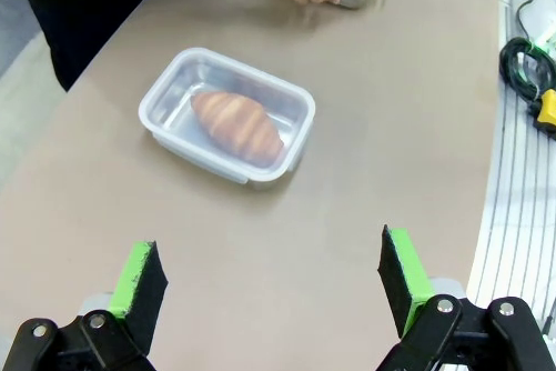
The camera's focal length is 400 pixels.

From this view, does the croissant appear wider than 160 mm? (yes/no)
No
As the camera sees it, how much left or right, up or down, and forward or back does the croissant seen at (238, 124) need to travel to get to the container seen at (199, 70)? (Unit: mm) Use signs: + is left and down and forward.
57, -72, 65
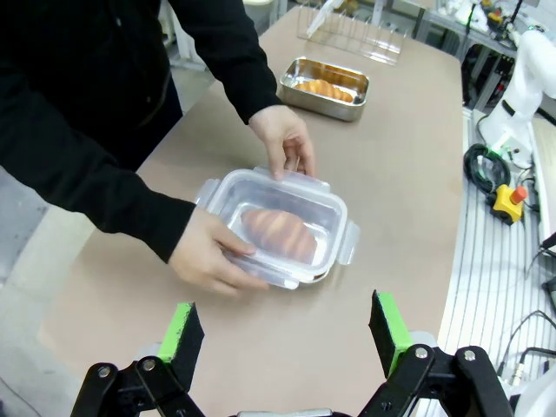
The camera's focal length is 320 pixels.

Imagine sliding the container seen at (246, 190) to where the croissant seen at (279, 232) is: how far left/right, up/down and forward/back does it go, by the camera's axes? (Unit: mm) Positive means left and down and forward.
-51, 61, -51
